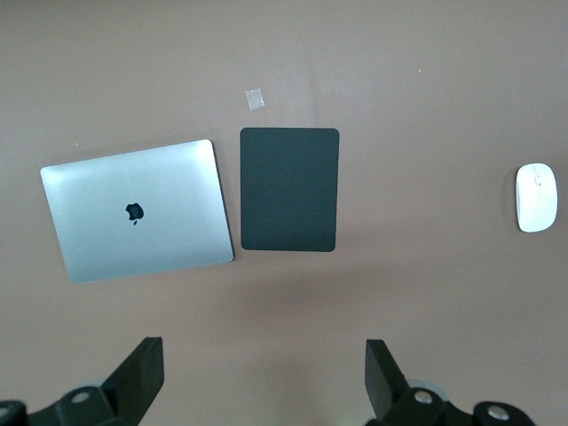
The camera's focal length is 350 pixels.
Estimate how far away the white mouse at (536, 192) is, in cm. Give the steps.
Real span ≈ 11.0 cm
Edges: (536, 163), (536, 231)
Apparent span = 231 − 163 = 68 px
Depth = focal length × real span / apparent span = 350 × 11.0 / 68 = 56.6 cm
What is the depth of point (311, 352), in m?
0.63
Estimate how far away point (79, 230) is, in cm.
60.4
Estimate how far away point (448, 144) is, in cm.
55.8
